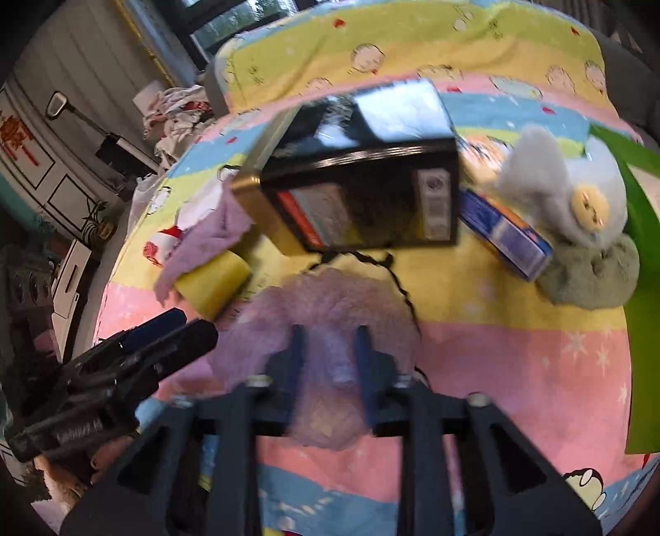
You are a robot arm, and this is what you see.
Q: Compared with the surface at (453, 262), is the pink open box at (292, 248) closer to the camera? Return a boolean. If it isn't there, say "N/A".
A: N/A
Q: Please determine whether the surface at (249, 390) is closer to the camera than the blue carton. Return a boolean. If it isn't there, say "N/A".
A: true
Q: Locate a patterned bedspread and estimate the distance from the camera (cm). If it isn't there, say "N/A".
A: (515, 363), 12.0 cm
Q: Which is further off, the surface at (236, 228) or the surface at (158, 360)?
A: surface at (236, 228)
